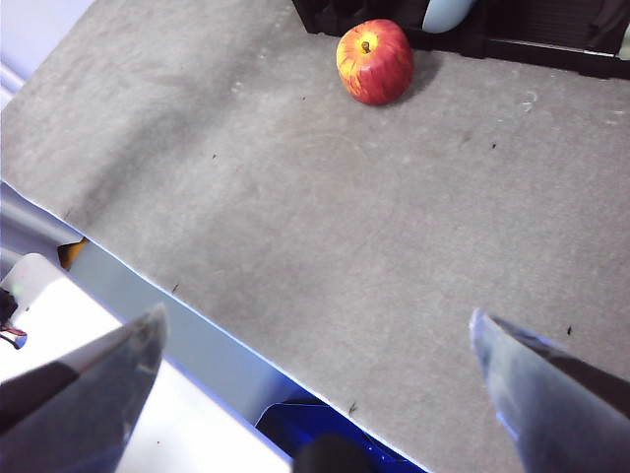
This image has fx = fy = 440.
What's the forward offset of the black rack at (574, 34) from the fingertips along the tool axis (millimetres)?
about 311 millimetres

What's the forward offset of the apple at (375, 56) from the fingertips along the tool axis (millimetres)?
about 311 millimetres

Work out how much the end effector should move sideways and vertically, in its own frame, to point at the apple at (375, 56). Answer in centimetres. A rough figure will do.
right 5 centimetres; up 8 centimetres

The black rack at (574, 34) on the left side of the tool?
no

